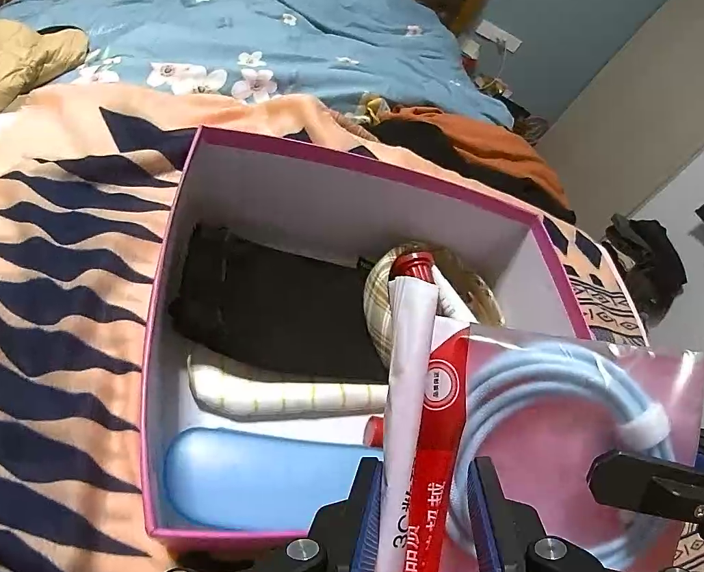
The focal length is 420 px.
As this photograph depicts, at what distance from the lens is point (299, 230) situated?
0.324 meters

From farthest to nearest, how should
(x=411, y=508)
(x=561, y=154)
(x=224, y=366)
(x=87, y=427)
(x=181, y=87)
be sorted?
1. (x=561, y=154)
2. (x=181, y=87)
3. (x=224, y=366)
4. (x=87, y=427)
5. (x=411, y=508)

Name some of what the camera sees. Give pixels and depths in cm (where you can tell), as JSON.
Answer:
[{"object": "orange patterned blanket", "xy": [17, 292]}, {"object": "pink box", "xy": [359, 169], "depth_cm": 29.7}, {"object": "coiled light-blue cable", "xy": [564, 429]}]

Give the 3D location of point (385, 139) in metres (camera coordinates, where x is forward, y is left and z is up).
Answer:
(0.660, -0.047, 0.241)

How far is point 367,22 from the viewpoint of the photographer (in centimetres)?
129.1

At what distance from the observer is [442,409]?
115mm

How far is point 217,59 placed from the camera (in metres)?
0.658

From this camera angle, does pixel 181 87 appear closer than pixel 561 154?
Yes

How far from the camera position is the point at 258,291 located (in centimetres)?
28.5

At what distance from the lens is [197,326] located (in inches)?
9.63

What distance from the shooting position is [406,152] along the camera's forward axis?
0.524m

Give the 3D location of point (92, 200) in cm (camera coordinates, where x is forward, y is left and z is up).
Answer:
(31.1, 22.7, 8.2)

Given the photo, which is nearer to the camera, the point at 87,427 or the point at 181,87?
the point at 87,427

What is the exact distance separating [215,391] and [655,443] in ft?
0.760

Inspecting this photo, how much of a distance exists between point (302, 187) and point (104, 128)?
265 mm

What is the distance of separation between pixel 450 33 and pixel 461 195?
1.529m

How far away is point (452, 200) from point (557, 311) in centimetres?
12.4

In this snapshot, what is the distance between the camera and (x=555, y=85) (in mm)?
2029
